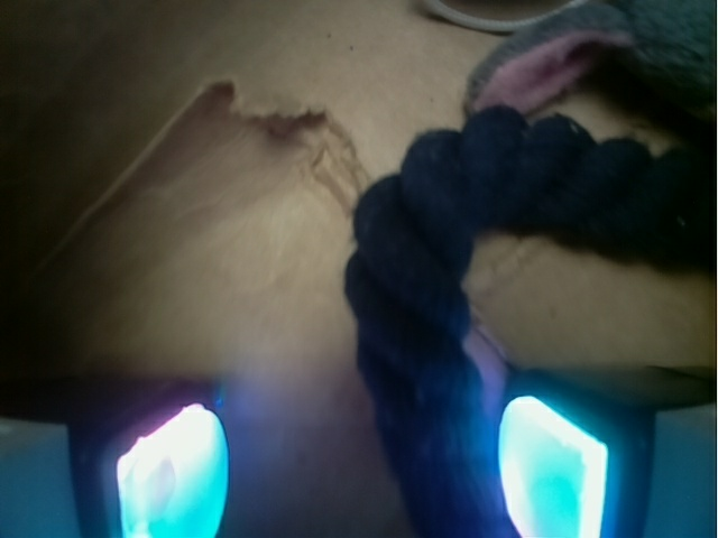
- Taking depth into account, what's the distance between the point at column 302, row 70 and the point at column 52, row 196? Answer in m.
= 0.053
- Tell me how far into the scene the point at column 302, row 70 sits, measured from the camera. Answer in m.
= 0.070
- Estimate the distance from the camera to the point at column 52, row 196. Answer in m.
= 0.065
- What's the depth to the point at column 472, row 181? Answer in m.
= 0.061
- What's the camera's distance to the point at column 166, row 26? Answer in m.
= 0.064
- How far off is the point at column 178, row 349 from whoever took this picture? Answer in m.
= 0.068
